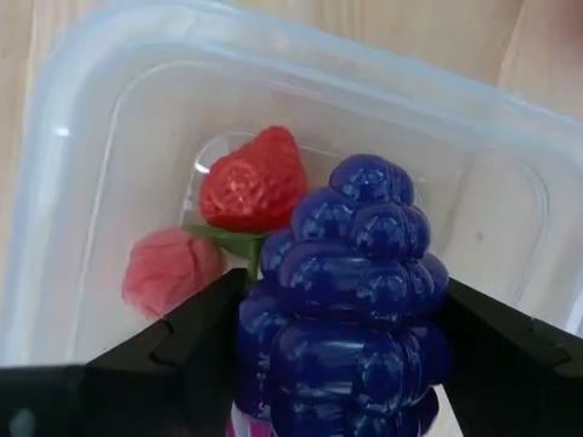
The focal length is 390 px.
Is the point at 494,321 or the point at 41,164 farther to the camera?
the point at 41,164

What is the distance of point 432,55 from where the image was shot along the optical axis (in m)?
0.12

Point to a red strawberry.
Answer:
(254, 180)

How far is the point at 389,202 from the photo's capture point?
0.09 meters

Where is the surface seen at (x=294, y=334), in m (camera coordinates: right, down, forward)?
(0.001, 0.022, 0.074)

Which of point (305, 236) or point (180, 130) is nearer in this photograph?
point (305, 236)

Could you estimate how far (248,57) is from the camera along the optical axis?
118 mm

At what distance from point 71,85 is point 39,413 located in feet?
0.35

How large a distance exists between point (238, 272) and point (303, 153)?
0.147ft

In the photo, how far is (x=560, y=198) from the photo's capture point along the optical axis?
5.26 inches

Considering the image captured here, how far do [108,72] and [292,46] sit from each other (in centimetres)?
5.5

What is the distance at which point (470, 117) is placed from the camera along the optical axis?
0.413 ft

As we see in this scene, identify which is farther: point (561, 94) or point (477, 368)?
point (561, 94)

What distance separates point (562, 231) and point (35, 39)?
18.1cm

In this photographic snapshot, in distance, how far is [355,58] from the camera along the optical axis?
0.393ft

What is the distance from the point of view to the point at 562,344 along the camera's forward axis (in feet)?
0.21

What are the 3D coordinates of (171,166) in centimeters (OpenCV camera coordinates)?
(-3.7, -1.6, 12.5)

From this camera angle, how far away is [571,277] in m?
0.14
